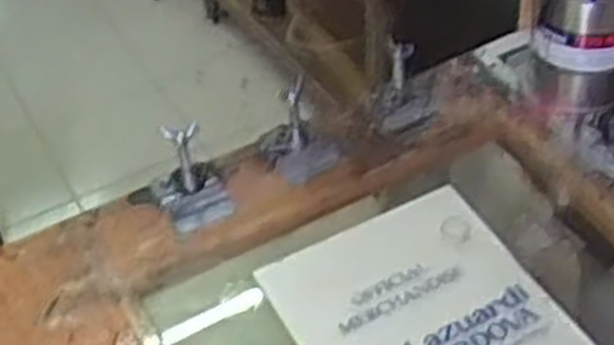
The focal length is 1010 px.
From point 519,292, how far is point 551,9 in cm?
28.2

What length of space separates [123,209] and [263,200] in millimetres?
129

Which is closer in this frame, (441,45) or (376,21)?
(441,45)

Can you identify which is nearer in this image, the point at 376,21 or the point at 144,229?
the point at 144,229

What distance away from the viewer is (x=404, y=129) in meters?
1.01

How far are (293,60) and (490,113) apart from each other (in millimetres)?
1009

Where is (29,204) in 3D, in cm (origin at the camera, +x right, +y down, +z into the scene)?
(-55.2, 6.3, 206.0)

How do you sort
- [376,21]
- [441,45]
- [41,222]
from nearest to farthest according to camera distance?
[441,45] < [376,21] < [41,222]

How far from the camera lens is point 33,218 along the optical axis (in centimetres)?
206.7

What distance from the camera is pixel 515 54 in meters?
1.11

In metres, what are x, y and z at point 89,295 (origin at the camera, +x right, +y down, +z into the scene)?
(-0.190, 0.108, 0.905)

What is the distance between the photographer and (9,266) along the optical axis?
3.004 ft

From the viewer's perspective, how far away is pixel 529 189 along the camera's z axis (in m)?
1.08

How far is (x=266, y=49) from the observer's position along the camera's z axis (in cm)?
202.2

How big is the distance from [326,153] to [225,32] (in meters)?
1.43

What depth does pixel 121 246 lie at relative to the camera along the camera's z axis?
3.015 ft

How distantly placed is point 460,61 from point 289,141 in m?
0.23

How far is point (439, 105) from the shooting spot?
1038 mm

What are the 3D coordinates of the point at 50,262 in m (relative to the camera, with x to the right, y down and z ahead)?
(-0.227, 0.080, 0.914)

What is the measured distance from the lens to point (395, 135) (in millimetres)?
1005

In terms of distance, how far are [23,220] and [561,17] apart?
139.4cm

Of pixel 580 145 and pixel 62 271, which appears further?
pixel 580 145

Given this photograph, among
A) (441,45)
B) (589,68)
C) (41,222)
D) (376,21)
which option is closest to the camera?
(589,68)
